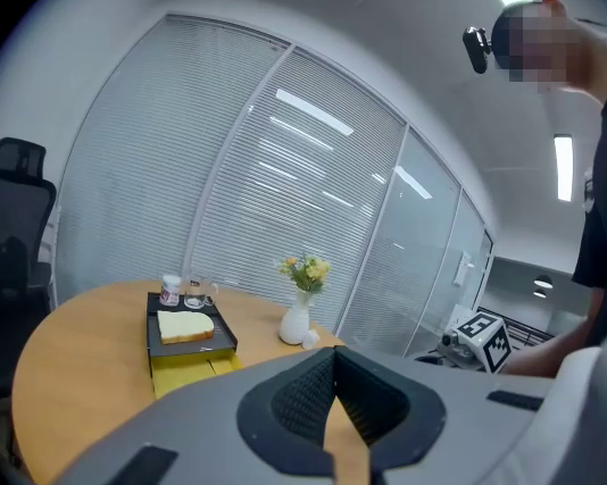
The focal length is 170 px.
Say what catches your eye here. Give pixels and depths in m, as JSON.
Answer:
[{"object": "drawer", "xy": [192, 370], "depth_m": 0.301}]

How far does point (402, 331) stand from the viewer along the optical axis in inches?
58.73

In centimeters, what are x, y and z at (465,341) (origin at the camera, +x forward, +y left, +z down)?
(14.9, -22.0, 13.5)

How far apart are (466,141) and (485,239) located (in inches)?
69.59

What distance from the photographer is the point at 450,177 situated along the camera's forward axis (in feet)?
4.777

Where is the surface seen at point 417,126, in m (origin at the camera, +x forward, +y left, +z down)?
(1.252, -1.031, -1.139)

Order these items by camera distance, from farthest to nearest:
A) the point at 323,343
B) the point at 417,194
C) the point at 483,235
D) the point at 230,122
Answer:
the point at 483,235 > the point at 417,194 > the point at 230,122 > the point at 323,343

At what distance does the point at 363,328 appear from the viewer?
1.316 meters

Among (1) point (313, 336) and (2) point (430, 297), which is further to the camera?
(2) point (430, 297)

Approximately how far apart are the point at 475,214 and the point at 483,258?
109.5 centimetres

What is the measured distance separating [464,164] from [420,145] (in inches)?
38.51

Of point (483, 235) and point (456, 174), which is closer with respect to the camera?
point (456, 174)

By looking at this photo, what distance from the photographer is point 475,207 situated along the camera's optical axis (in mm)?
1672

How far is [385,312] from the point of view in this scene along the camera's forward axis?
1371mm

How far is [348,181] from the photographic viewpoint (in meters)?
1.121

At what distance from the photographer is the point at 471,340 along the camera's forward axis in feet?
0.455

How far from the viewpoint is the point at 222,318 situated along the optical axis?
45.3 cm

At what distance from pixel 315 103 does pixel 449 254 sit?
205.3 cm
